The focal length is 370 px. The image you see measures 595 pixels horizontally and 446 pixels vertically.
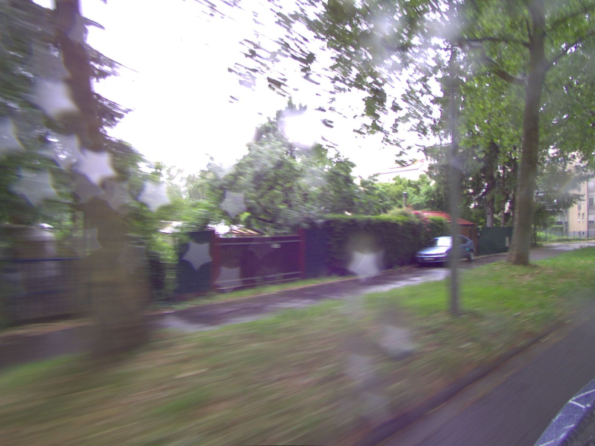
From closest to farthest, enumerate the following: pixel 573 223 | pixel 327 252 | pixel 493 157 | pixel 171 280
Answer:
pixel 171 280
pixel 327 252
pixel 493 157
pixel 573 223

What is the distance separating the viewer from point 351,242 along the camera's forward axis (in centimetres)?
1572

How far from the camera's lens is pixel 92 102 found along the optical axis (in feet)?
11.2

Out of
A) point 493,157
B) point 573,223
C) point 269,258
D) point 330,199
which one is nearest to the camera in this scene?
point 269,258

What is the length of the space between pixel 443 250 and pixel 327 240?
6185mm

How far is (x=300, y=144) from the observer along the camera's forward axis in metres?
40.2

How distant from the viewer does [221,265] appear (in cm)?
1193

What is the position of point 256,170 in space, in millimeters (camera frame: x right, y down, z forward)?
(-1692, -2093, 15119)

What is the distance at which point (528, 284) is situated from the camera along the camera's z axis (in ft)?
26.5

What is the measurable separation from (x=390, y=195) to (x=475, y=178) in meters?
7.67

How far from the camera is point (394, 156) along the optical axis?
14.3 metres

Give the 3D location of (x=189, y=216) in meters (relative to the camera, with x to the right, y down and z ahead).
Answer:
(-3.11, -0.17, 10.50)

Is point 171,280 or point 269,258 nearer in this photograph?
point 171,280

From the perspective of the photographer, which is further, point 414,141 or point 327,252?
point 327,252

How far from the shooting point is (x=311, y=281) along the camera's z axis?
13.1 meters

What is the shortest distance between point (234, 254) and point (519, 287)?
807cm

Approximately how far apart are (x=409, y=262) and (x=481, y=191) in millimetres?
17461

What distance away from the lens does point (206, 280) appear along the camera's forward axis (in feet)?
37.8

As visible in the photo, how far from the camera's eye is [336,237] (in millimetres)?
15292

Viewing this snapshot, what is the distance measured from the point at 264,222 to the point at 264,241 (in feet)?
21.6

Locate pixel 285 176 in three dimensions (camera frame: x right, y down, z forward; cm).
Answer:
(-52, -195, 1619)

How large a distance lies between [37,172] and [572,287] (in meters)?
13.3

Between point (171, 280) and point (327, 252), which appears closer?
point (171, 280)
